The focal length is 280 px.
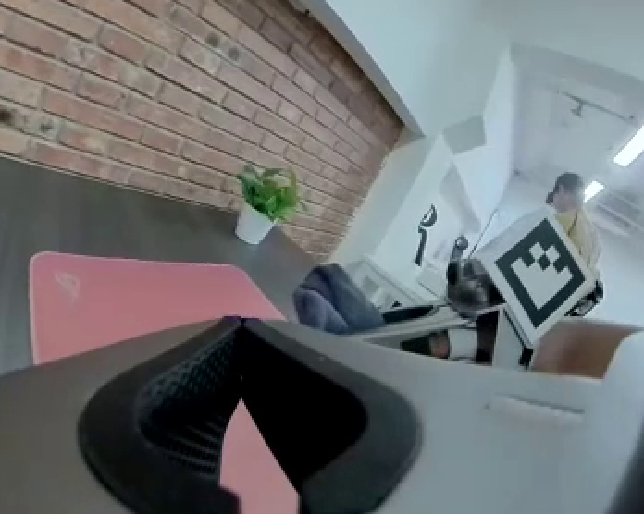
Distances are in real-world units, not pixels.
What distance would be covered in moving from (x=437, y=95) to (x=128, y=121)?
1.35 metres

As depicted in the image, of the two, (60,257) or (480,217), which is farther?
(480,217)

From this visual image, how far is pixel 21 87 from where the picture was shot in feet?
0.88

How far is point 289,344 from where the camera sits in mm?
92

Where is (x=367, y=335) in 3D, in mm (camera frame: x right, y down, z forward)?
(33, 57, 211)

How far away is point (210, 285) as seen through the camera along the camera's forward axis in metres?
0.48

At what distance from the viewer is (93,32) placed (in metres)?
0.31

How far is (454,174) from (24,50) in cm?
249.0

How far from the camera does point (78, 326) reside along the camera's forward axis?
24.1 centimetres

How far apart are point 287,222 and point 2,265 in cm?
99.3

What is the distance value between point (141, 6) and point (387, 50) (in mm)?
789

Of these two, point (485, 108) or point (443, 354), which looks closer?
point (443, 354)

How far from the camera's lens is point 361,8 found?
62.7cm

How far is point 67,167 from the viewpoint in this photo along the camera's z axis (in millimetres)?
437

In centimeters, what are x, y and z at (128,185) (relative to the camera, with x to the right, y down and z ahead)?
(-48.8, -16.6, 58.0)

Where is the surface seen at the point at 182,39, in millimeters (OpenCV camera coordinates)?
(-302, -499, 458)

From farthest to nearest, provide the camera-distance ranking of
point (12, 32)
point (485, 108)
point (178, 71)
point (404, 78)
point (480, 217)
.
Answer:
point (480, 217) → point (485, 108) → point (404, 78) → point (178, 71) → point (12, 32)

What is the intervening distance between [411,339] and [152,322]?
305mm

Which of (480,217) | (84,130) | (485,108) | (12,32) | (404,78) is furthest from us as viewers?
(480,217)

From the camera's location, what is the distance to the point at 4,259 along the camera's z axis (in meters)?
0.21

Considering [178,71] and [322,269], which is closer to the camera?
[322,269]

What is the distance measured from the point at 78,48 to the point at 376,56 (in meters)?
0.86

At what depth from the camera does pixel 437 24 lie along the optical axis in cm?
94.5
